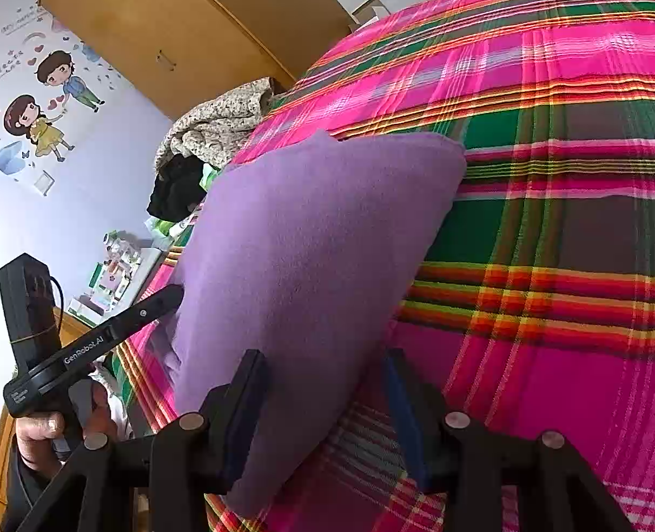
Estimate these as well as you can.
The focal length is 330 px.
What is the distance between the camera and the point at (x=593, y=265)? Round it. About 9 cm
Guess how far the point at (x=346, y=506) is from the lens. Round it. About 10 cm
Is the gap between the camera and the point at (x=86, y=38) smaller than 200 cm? Yes
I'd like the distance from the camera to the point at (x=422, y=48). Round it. About 30 cm
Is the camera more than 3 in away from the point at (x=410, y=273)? Yes
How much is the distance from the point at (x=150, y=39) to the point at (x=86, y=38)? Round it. About 53 cm
